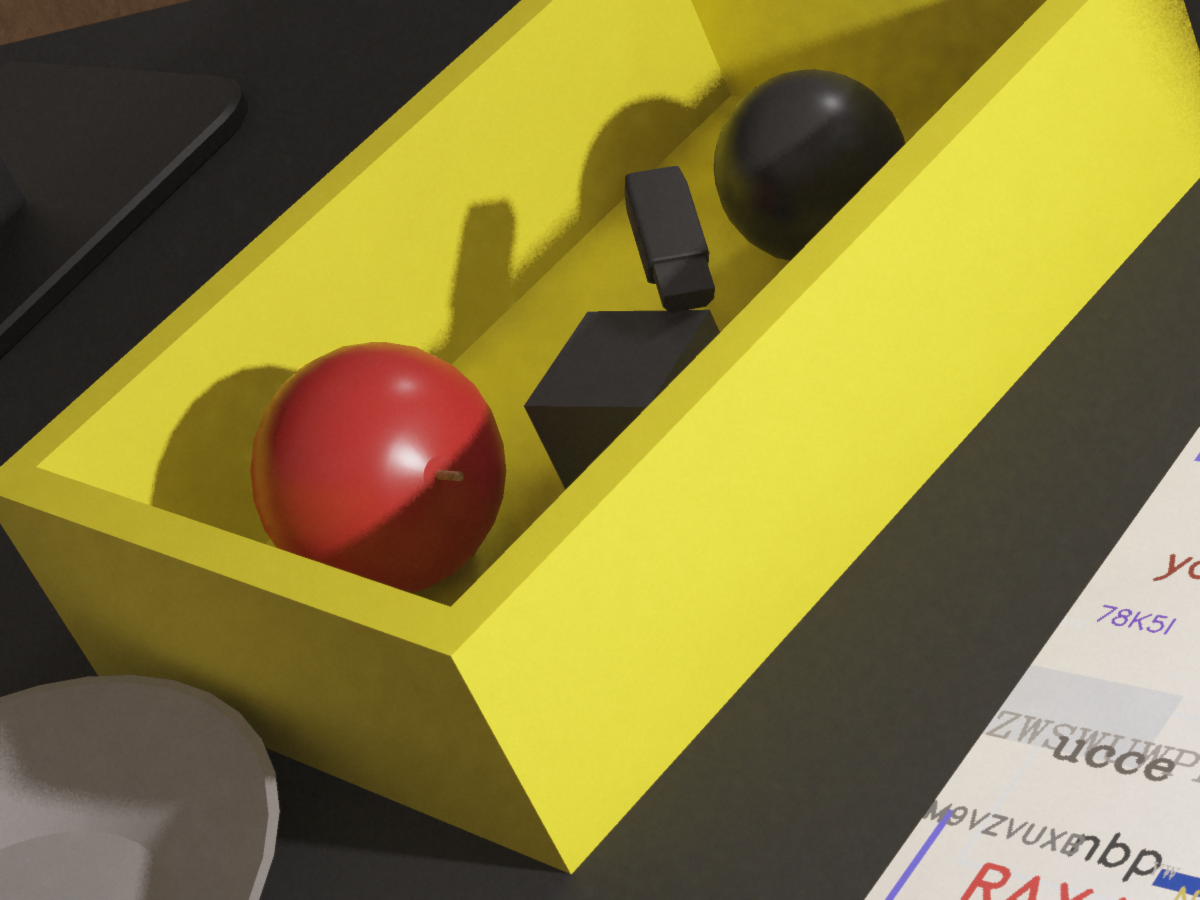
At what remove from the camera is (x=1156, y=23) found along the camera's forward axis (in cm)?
84.8

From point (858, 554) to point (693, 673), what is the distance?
64mm

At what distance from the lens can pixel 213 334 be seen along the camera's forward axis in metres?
0.877

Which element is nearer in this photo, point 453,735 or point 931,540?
point 453,735

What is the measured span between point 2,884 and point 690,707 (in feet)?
0.653

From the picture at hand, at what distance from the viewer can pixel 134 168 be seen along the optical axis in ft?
3.653

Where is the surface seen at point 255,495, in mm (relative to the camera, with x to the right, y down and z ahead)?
(-94, 12, 837)

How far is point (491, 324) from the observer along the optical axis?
0.951m

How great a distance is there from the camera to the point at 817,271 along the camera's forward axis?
0.773 m

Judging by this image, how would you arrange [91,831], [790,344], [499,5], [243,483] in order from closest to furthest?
[790,344] < [91,831] < [243,483] < [499,5]

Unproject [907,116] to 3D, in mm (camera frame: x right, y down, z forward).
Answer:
(95, -104, 951)

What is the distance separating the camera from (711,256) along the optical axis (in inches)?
36.80

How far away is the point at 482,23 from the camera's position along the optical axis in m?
1.121

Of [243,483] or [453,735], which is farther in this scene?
[243,483]

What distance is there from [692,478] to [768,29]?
0.852 ft

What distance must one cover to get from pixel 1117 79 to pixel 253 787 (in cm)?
30.3

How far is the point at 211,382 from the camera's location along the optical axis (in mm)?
880

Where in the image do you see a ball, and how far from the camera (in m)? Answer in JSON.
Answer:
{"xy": [800, 155], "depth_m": 0.870}
